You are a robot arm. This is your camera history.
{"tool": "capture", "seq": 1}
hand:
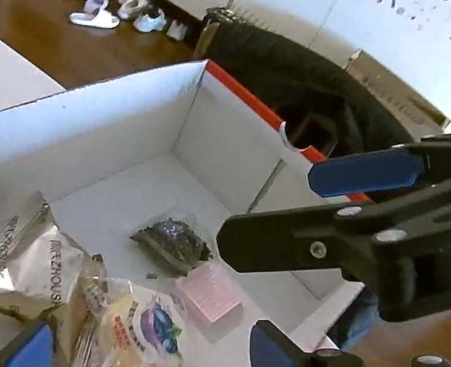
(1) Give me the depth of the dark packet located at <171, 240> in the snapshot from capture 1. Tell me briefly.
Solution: 345 millimetres.
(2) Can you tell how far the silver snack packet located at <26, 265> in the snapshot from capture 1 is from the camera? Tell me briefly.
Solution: It's about 253 millimetres away.
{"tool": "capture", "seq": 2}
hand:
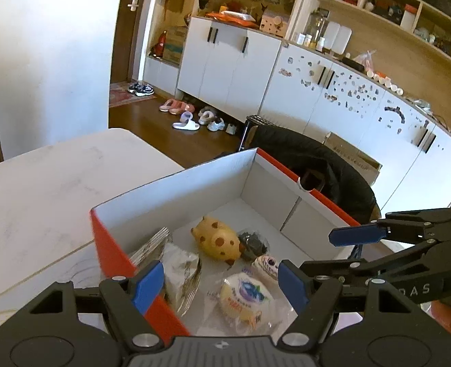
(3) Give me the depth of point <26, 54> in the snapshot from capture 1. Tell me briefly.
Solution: 1748 millimetres from the camera.
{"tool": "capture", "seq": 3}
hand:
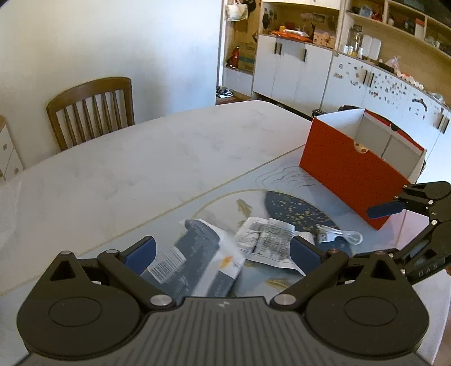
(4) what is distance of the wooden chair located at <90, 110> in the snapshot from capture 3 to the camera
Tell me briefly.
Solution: Somewhere near 868 millimetres.
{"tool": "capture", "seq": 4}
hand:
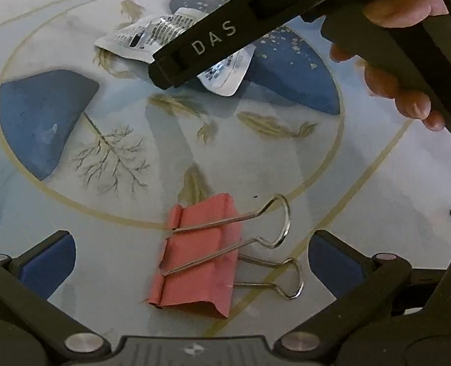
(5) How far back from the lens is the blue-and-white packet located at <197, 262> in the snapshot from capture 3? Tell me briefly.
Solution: About 190 millimetres.
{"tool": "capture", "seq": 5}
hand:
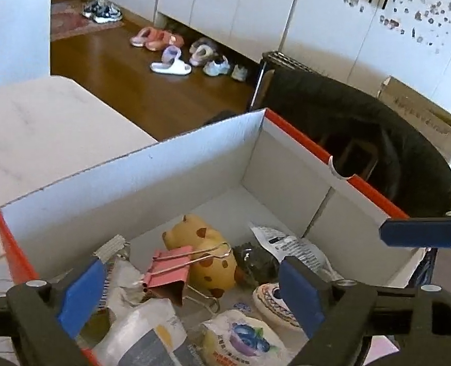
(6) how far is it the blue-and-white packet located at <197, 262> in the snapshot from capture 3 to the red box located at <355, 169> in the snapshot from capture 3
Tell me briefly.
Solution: I'd say 281 millimetres.
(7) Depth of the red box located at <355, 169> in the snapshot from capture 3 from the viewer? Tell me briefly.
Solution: The depth is 298 millimetres.
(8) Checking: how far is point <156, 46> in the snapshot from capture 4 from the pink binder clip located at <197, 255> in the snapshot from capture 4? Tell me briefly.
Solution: roughly 155 millimetres
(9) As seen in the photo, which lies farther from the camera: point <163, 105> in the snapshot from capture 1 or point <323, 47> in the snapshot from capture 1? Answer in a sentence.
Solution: The farther one is point <323, 47> in the snapshot from capture 1.
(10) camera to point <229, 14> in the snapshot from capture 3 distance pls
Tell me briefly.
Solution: Maybe 2142 millimetres.
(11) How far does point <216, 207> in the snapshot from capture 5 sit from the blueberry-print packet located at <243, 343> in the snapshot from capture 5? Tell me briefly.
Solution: 185 millimetres
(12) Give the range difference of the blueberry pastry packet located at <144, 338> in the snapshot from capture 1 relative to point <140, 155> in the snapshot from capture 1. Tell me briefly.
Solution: Close to -159 millimetres.
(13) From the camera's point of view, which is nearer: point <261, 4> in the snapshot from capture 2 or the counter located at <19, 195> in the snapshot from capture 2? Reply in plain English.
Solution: Going with the counter located at <19, 195> in the snapshot from capture 2.
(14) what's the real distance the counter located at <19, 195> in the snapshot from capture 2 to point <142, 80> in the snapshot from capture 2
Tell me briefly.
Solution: Straight line: 2819 millimetres.
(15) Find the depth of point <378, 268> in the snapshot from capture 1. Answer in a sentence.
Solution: Point <378, 268> in the snapshot from capture 1 sits about 101 millimetres away.
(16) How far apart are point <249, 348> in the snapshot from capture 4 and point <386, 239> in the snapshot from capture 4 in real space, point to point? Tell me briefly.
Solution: About 158 millimetres, straight-line.
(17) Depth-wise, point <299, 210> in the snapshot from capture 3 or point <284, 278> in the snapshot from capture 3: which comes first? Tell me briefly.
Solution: Pretty sure it's point <284, 278> in the snapshot from capture 3.
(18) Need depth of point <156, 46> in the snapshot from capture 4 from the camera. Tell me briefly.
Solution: Approximately 241 millimetres.
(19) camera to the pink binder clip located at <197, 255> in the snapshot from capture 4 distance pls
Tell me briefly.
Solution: About 156 millimetres from the camera.
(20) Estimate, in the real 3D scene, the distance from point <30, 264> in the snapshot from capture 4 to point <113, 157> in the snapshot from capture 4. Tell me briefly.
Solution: I'd say 105 millimetres.
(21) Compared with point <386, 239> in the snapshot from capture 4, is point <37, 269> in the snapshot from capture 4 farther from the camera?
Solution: No
